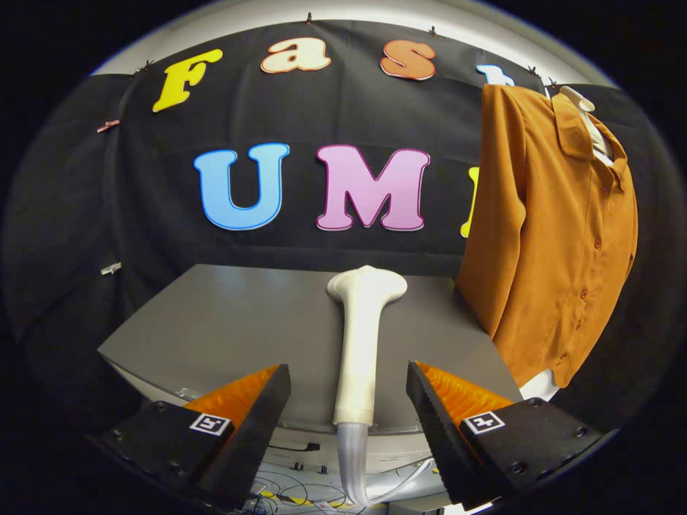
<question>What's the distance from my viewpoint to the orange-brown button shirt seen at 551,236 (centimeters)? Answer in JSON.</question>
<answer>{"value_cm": 23}</answer>
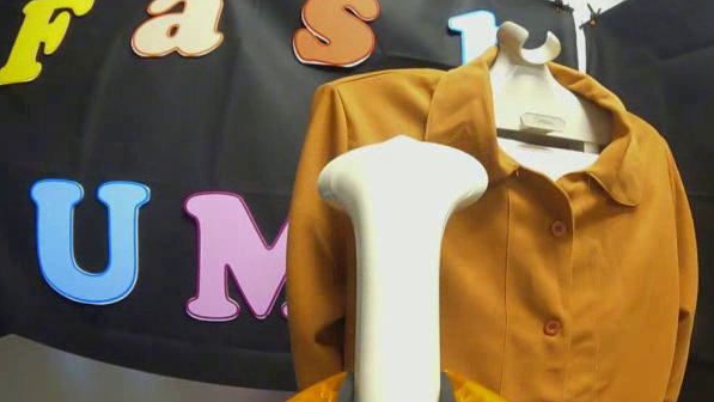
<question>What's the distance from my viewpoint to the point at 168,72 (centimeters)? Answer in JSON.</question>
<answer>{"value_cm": 81}</answer>
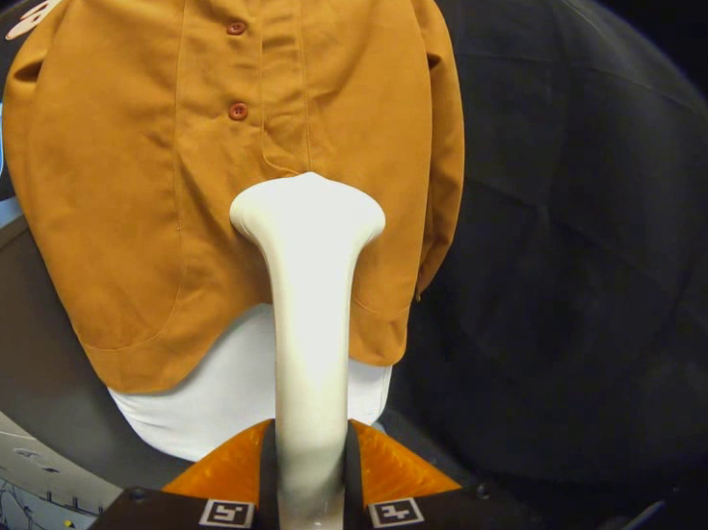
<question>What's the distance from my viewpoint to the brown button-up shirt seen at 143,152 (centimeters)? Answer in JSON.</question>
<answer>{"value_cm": 19}</answer>
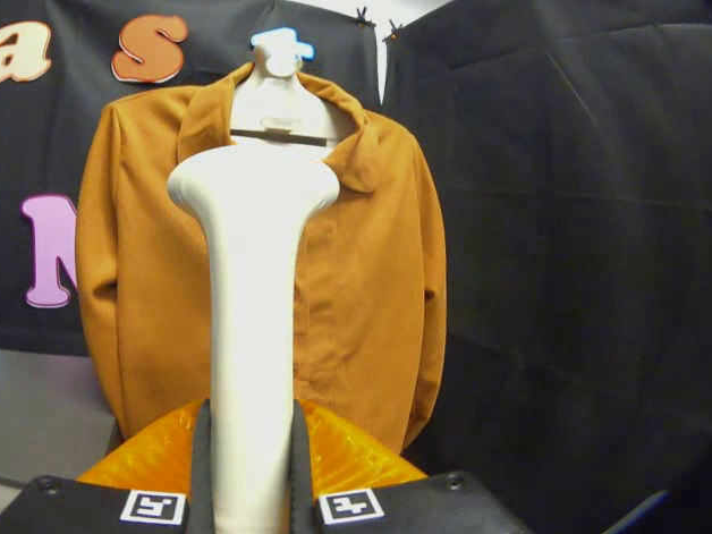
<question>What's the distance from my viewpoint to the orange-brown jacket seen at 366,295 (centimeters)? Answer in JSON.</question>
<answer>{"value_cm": 45}</answer>
